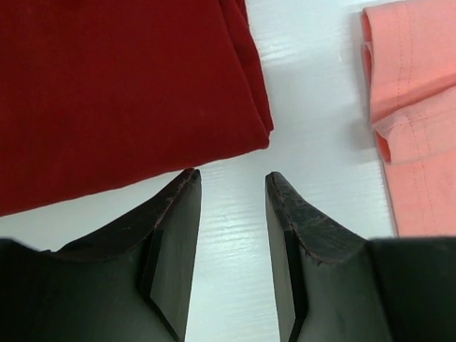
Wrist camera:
Estimate how much forward motion is left before the fingertips come level with the pink cloth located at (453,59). Report lengths in inches. Return JSON.
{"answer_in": 3.5}
Give me the side offset to the pink cloth, measured from the fingertips. Report lengths in inches. Return JSON. Positive means left.
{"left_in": -5.1}
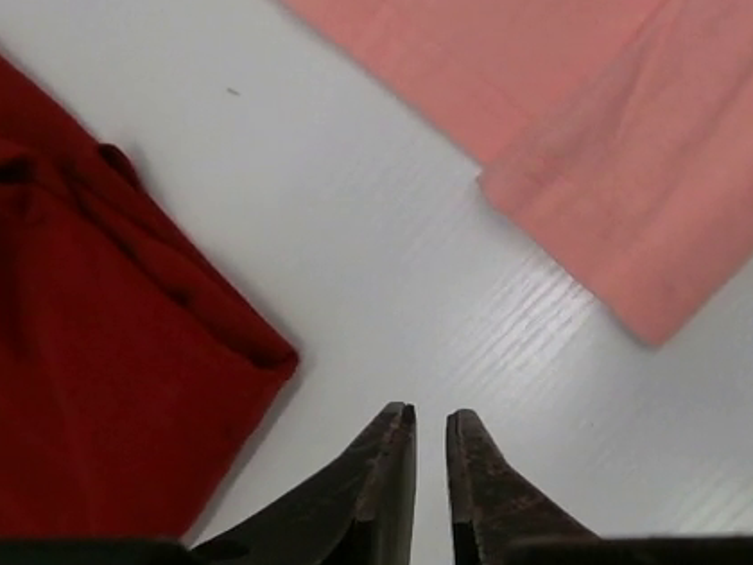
Estimate how much forward motion is left before the fingertips come level with the pink cloth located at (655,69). Report lengths in inches. Return JSON.
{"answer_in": 5.4}
Give me the side offset to the pink cloth, measured from the fingertips. Report lengths in inches. Return JSON. Count left as positive.
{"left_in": -2.9}
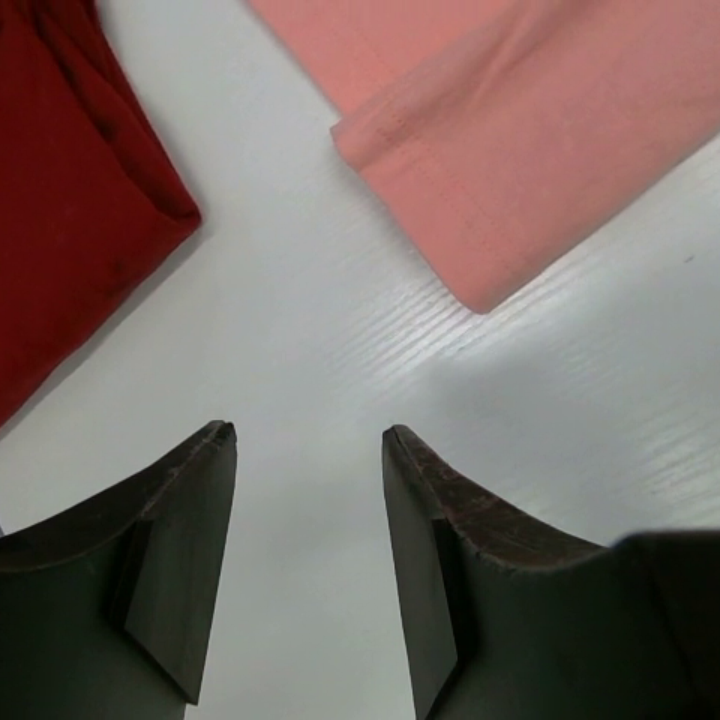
Estimate how much forward motion is left before the fingertips come level with the pink cloth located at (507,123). Report lengths in inches. Return JSON.
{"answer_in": 4.4}
Give me the side offset to the pink cloth, measured from the fingertips. Report lengths in inches. Return JSON. Use signs: + is left.
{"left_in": -2.7}
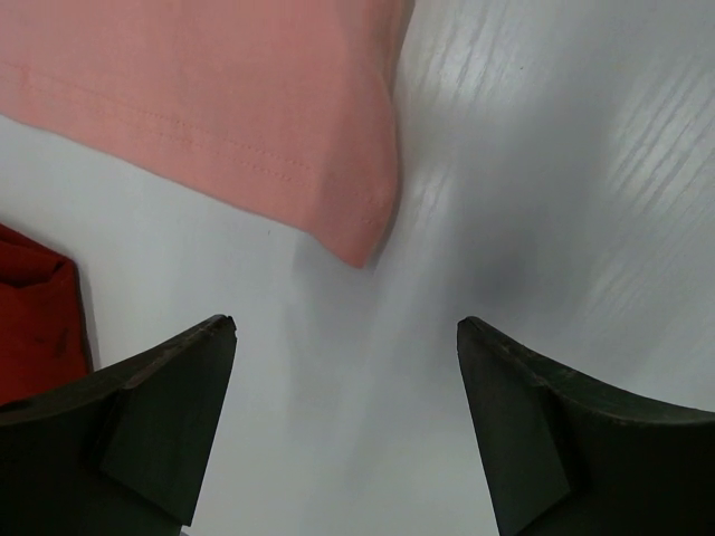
Estimate how much forward motion is left before the fingertips come level with the pink cloth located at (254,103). Report lengths in inches. Return JSON.
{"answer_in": 2.3}
Give me the side offset to the pink cloth, measured from the fingertips. Report lengths in inches. Return JSON. Use signs: + is left.
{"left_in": 1.2}
